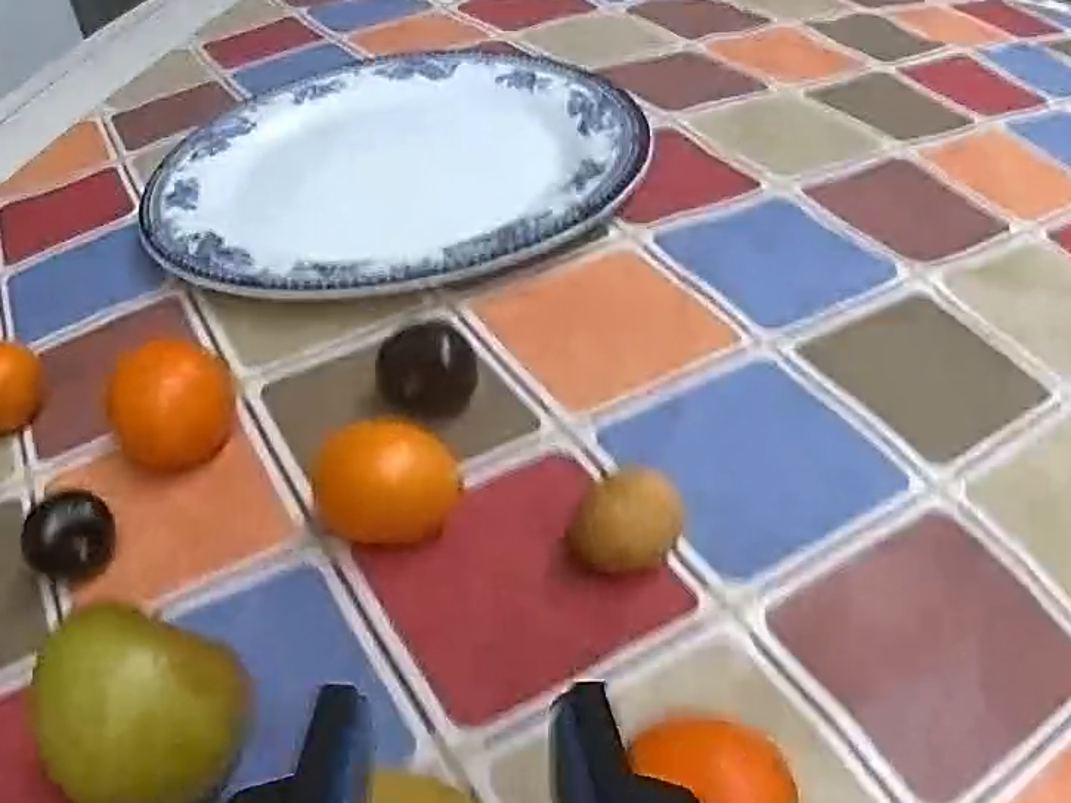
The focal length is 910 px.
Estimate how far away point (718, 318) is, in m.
0.290
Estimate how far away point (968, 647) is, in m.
0.197
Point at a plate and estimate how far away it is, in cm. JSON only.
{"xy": [392, 173], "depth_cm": 37.6}
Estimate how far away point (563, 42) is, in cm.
47.5
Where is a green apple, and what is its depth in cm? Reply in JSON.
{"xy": [138, 706], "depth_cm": 16.6}
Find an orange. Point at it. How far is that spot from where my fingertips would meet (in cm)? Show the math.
Where the fingertips would meet: at (467, 718), depth ≈ 12.9 cm
Orange: at (384, 480), depth ≈ 22.3 cm
Forward = object depth - fingertip depth = 22.3 - 12.9 = 9.4 cm
Right of the fingertips ≈ -1.9 cm
Down from the fingertips ≈ -3.3 cm
Distance = √(forward² + right² + down²) = √(9.4² + (-1.9)² + (-3.3)²) = 10.1 cm
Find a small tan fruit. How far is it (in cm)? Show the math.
Location: (631, 520)
Edge pixels: (603, 571), (653, 471)
Span in pixels = √((653 - 603)² + (571 - 471)²) = 112 px
Real span ≈ 2.7 cm
Depth = focal length · real span / span in pixels = 910 · 2.7 / 112 = 21.9 cm
